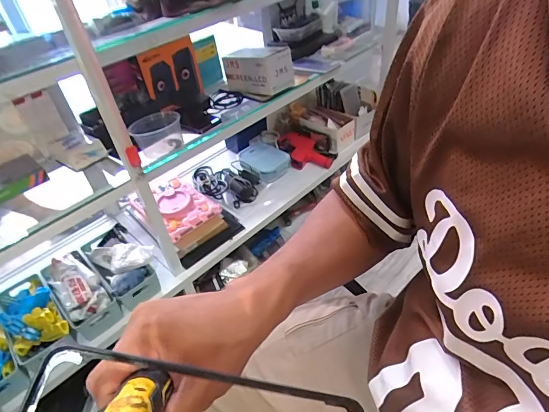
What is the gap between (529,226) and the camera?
0.656 ft

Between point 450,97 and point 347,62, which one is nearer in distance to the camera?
point 450,97

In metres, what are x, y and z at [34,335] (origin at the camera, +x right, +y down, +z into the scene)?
(-0.524, 0.283, 0.812)

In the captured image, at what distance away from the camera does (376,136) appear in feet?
1.155

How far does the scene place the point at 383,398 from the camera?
1.167 ft

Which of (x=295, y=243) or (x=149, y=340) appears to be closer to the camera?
(x=149, y=340)

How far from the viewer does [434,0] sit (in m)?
0.280

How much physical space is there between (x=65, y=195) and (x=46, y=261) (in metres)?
0.357

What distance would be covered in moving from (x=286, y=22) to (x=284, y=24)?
0.053ft

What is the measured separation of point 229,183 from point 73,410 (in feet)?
2.386

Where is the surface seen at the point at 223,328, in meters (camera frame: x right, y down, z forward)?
(-0.036, 0.087, 0.262)

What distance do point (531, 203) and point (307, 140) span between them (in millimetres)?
1123

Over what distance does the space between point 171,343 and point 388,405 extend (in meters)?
0.223

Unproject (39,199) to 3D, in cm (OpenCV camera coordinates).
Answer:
(-83.6, -2.3, 132.1)

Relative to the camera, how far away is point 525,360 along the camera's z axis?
0.223 metres

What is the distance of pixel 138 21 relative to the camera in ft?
2.509

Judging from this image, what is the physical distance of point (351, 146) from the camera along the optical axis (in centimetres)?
130.9

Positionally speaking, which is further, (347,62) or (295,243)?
(347,62)

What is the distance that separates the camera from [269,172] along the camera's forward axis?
3.909 feet

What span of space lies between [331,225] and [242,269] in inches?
33.27

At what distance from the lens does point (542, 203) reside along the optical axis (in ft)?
0.636

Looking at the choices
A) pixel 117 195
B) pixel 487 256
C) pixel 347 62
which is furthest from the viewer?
pixel 347 62

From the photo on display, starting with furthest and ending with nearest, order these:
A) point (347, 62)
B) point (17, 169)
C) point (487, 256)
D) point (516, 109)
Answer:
point (347, 62), point (17, 169), point (487, 256), point (516, 109)
